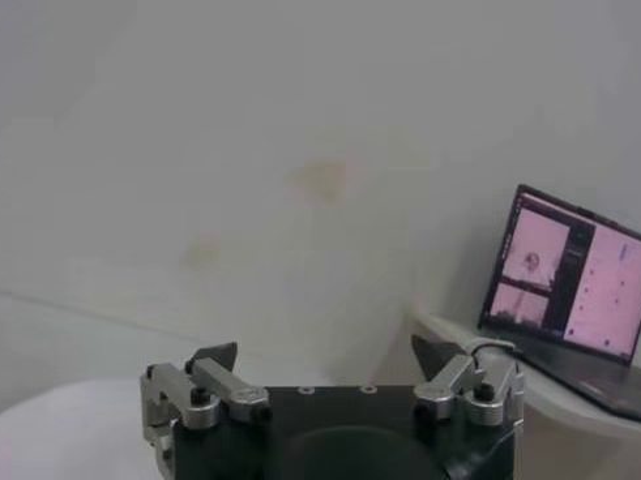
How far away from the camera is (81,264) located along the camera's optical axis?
649 millimetres

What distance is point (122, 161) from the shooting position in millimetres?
650

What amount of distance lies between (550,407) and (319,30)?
2.022 ft

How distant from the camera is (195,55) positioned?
65.5 cm

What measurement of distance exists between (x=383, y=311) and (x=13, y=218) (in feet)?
2.00

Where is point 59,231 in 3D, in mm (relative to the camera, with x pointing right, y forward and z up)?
(-397, 637, 13)

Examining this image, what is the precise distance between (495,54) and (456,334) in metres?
0.49

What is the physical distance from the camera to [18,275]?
0.63 m

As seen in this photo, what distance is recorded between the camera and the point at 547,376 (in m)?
0.56

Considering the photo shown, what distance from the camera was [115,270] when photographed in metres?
0.66

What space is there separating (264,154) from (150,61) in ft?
0.72

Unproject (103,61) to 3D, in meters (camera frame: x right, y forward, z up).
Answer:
(-0.327, 0.638, 0.268)

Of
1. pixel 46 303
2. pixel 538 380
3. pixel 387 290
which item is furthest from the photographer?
pixel 387 290

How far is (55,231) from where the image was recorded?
25.04 inches

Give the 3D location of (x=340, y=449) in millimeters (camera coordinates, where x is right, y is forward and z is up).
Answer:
(6, 129, -64)

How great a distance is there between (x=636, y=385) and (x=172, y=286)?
0.73m

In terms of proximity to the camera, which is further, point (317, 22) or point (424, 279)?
point (424, 279)

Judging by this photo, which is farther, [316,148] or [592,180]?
[592,180]

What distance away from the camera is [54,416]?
37.5cm

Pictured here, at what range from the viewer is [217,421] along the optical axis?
146mm

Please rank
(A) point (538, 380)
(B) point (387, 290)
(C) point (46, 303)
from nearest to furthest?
(A) point (538, 380), (C) point (46, 303), (B) point (387, 290)

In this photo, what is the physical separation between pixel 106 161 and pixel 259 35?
305 millimetres

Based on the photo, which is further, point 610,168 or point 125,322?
point 610,168
